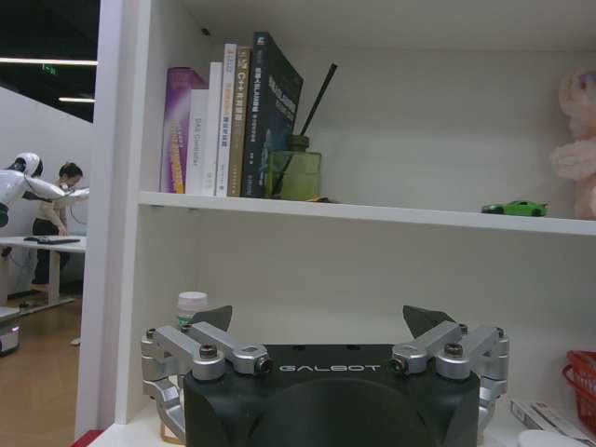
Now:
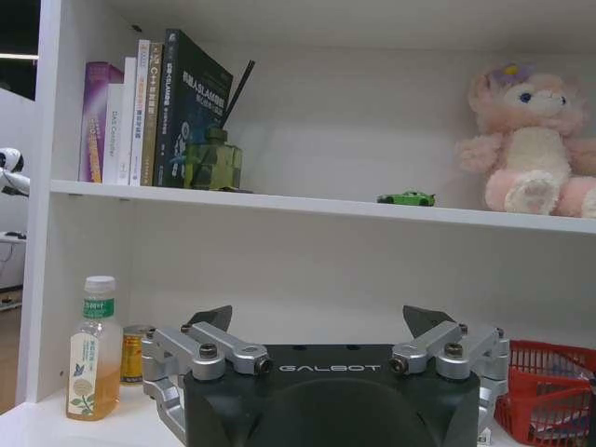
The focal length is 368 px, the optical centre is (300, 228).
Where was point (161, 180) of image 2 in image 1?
[250, 190]
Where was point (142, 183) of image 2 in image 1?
[230, 194]
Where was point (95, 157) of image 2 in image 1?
[177, 167]
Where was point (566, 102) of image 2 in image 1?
out of view
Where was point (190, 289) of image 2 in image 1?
[259, 300]
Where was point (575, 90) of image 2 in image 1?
out of view
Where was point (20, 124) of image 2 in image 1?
[35, 128]
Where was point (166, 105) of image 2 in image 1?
[254, 112]
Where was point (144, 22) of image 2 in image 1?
[216, 25]
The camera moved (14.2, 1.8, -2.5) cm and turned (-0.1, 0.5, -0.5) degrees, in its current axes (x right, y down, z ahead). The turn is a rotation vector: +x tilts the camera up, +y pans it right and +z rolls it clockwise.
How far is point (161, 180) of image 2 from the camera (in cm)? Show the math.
Same point in image 1: (250, 190)
Lens distortion: small
Corrected for the turn = (250, 190) rotated by (0.1, -0.5, 0.5) degrees = (247, 189)
Shift in x = 247 - 161 = 86 px
Pixels from centre = 247 - 300 = -53 px
Depth = (focal length * move right - pixels from centre * move ahead) / shift = (368 * 14.2 - (-53) * (-2.5)) / 86 = (5225.6 - 132.5) / 86 = 5093.1 / 86 = 59.2 cm
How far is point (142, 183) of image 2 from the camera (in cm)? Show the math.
Same point in image 1: (230, 194)
Lens distortion: small
Corrected for the turn = (230, 194) rotated by (0.1, -0.5, 0.5) degrees = (227, 193)
Shift in x = 227 - 142 = 85 px
Pixels from centre = 227 - 300 = -73 px
Depth = (focal length * move right - pixels from centre * move ahead) / shift = (368 * 14.2 - (-73) * (-2.5)) / 85 = (5225.6 - 182.5) / 85 = 5043.1 / 85 = 59.3 cm
